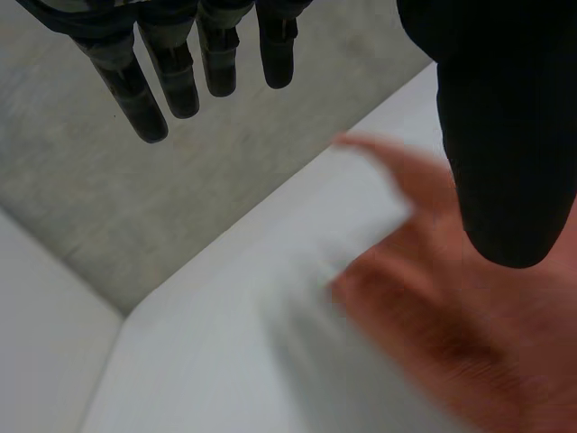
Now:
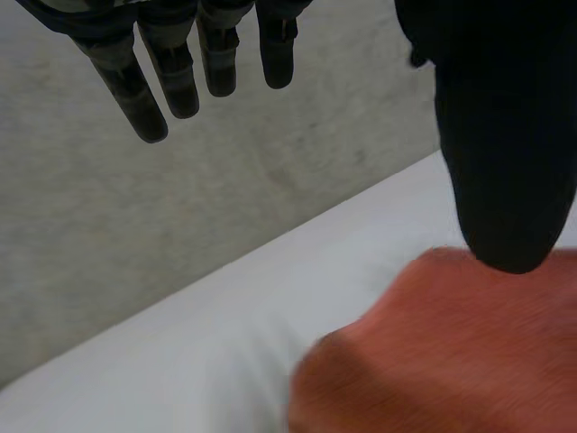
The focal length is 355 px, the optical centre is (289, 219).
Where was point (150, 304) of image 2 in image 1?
[245, 212]
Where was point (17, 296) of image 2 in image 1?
[123, 222]
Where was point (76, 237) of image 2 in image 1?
[160, 155]
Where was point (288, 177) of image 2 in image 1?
[362, 48]
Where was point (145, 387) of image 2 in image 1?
[273, 268]
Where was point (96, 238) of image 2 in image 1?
[179, 153]
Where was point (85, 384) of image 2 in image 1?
[209, 283]
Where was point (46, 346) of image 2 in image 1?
[161, 266]
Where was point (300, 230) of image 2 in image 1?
[386, 105]
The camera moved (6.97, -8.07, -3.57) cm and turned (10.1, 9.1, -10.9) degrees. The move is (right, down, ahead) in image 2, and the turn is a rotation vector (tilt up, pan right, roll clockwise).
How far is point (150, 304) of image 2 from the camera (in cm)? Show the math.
Match in image 1: (245, 212)
Lens distortion: small
Without the rotation = (245, 212) rotated by (-10.1, -9.1, 10.9) degrees = (182, 261)
Shift in y = 261 - 304 = -43 px
Pixels from centre = 261 - 219 = 42 px
Depth = (focal length * move down - pixels from centre * move ahead) / shift = (355 * (-8.07) - 42 * (-3.57)) / (-43) = (-2864.85 - (-149.94)) / (-43) = -2714.91 / (-43) = 63.1 cm
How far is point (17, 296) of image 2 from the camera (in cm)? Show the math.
Match in image 1: (123, 222)
Lens distortion: small
Without the rotation = (123, 222) rotated by (-10.1, -9.1, 10.9) degrees = (43, 247)
Shift in y = 247 - 296 = -49 px
Pixels from centre = 247 - 219 = 28 px
Depth = (focal length * move down - pixels from centre * move ahead) / shift = (355 * (-8.07) - 28 * (-3.57)) / (-49) = (-2864.85 - (-99.96)) / (-49) = -2764.89 / (-49) = 56.4 cm
